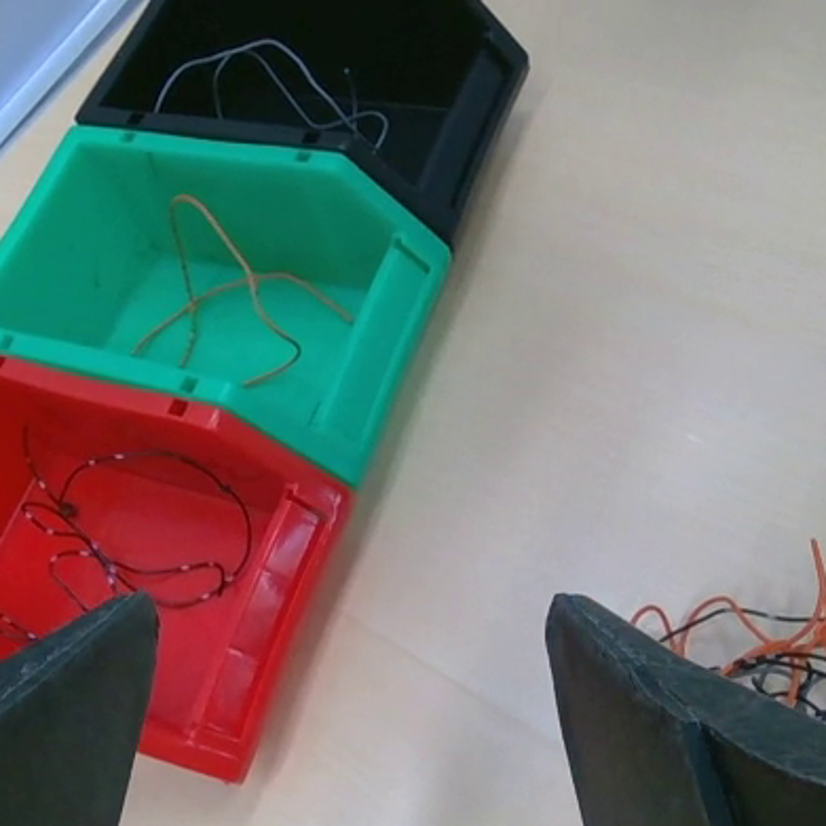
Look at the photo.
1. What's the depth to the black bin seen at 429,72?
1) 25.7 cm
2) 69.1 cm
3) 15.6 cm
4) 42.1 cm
4)
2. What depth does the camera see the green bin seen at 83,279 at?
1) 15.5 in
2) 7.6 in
1)
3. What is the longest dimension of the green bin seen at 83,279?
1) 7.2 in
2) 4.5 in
1)
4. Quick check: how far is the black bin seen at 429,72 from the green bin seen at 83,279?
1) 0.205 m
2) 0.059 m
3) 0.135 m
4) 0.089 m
1)
